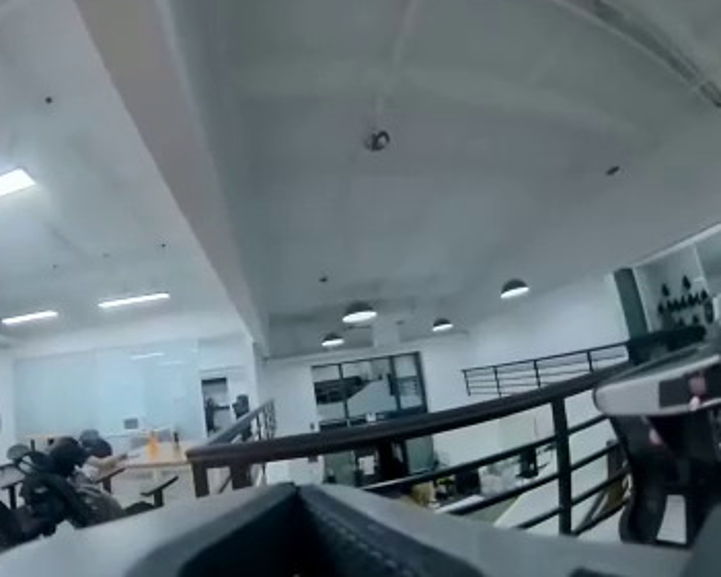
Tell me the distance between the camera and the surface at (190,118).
Approx. 0.94 metres.
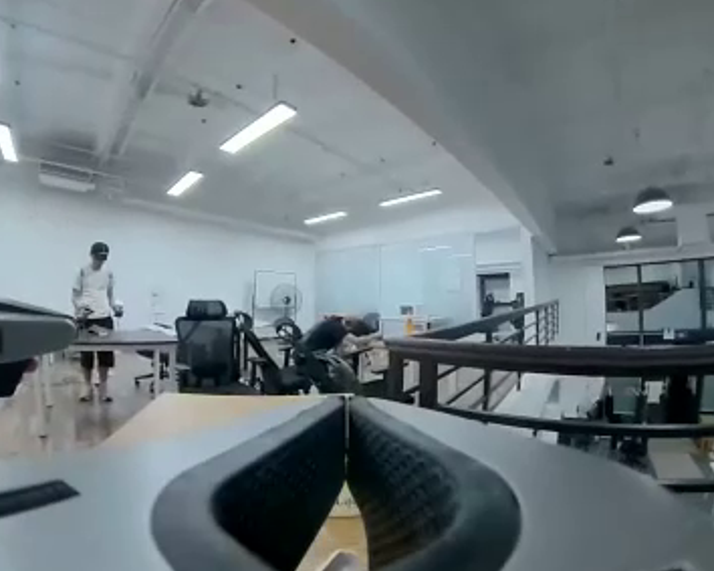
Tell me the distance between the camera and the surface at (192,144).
Approx. 4.12 metres.
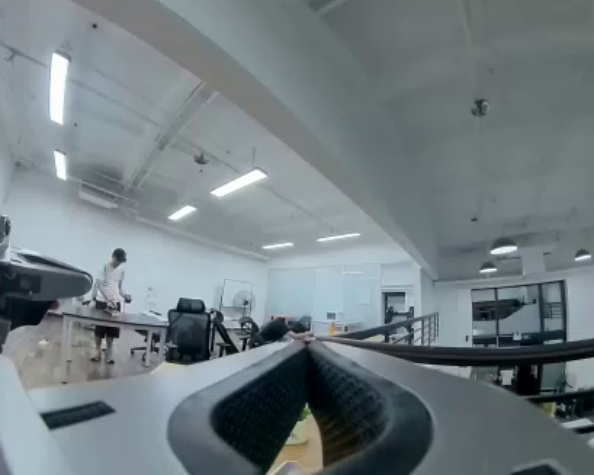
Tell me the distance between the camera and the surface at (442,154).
Approx. 3.00 metres.
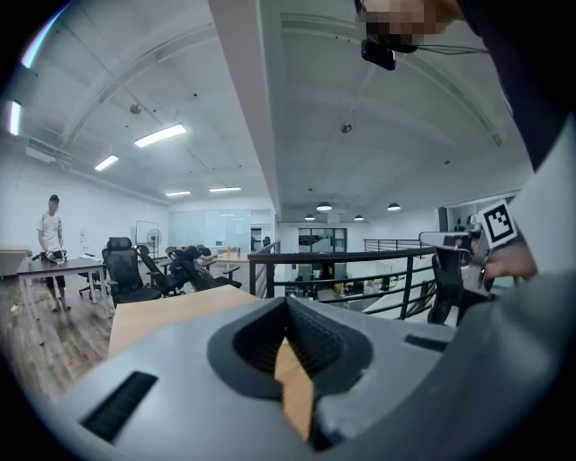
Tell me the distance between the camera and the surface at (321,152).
Approx. 3.52 metres.
